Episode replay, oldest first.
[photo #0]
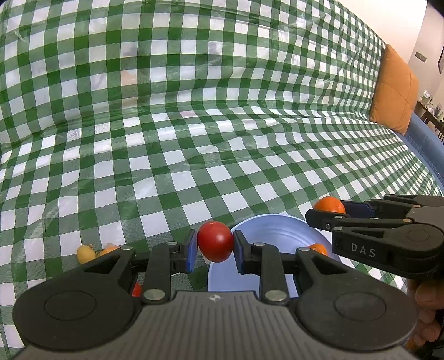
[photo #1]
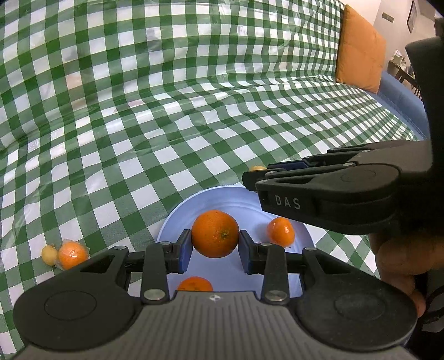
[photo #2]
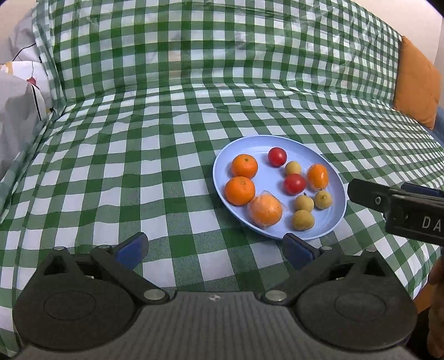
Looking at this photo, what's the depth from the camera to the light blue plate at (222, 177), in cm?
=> approximately 28.2 cm
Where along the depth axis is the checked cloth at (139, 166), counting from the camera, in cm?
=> approximately 30.7 cm
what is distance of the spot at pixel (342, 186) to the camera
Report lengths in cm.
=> approximately 26.9 cm
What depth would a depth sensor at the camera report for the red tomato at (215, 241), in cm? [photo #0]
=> approximately 13.8 cm
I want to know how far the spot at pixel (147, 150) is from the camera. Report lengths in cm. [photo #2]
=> approximately 33.4 cm
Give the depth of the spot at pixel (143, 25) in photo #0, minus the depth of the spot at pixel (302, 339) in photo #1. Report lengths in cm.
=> 23.8 cm
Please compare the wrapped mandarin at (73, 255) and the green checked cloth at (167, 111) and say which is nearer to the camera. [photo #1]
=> the wrapped mandarin
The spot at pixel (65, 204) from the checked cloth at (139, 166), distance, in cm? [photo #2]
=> approximately 13.1 cm
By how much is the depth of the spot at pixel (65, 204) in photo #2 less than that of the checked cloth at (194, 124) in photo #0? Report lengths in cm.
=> 16.4 cm
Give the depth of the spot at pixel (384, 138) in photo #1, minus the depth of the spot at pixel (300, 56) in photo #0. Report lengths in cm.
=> 7.7 cm
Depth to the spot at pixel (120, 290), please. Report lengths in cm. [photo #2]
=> approximately 5.8 cm
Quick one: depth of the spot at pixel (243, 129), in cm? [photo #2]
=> approximately 38.6 cm
